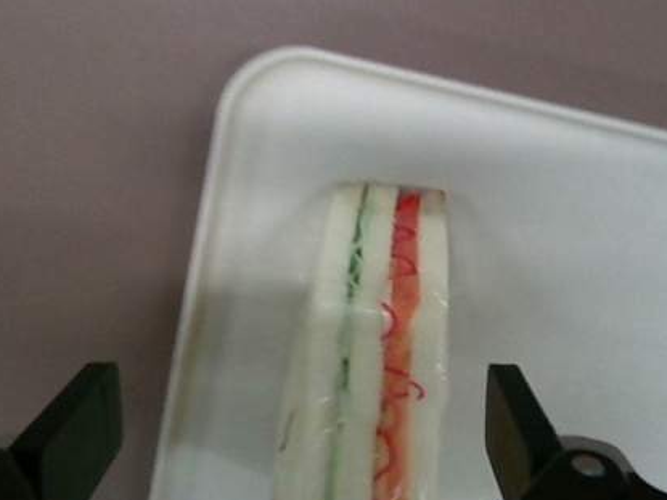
lateral correction for the cream tray at x=608, y=245 (centimetres; use signs: + is right): +12.6
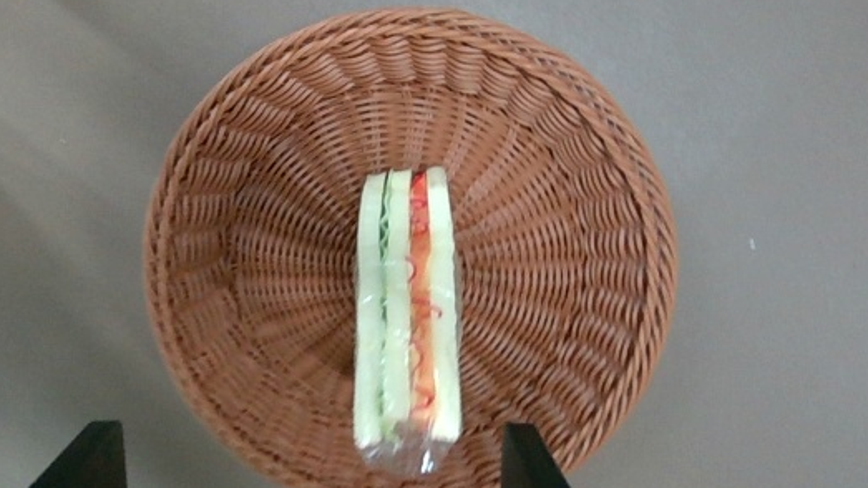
lateral correction for the sandwich (centimetres; positive means right): +3.4
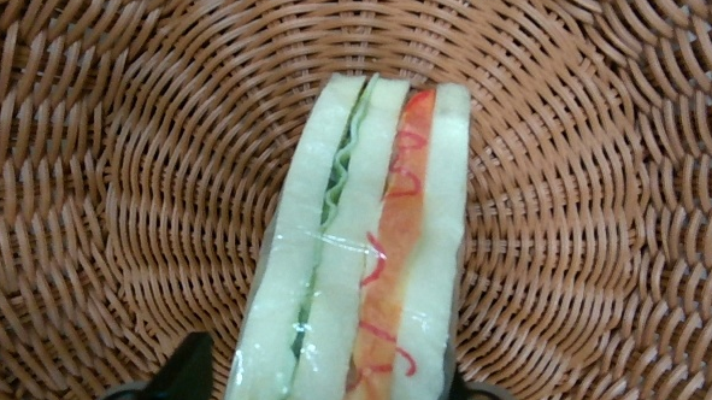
lateral correction for the sandwich at x=358, y=289 (centimetres; count right as positive): +1.3
